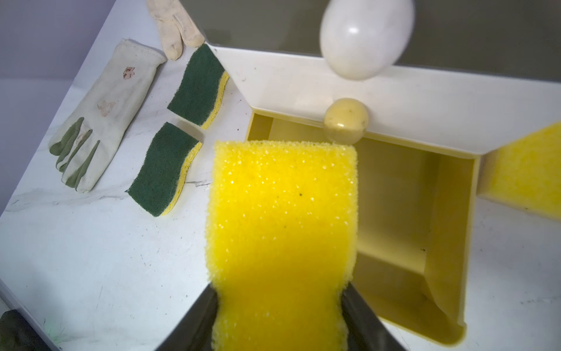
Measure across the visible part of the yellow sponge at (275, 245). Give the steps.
Physical size ≈ 6.5 cm
Edge pixels: (207, 245), (355, 245)
Size in the image = 355 − 207 = 148 px
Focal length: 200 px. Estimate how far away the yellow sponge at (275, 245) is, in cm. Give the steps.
Distance = focal length × physical size ÷ size in the image = 200 × 6.5 ÷ 148 = 8.8 cm
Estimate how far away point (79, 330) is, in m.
0.273
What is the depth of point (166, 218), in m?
0.278
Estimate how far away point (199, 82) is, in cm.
28.5
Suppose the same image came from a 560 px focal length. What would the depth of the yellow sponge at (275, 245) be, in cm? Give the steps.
Distance = focal length × physical size ÷ size in the image = 560 × 6.5 ÷ 148 = 24.6 cm
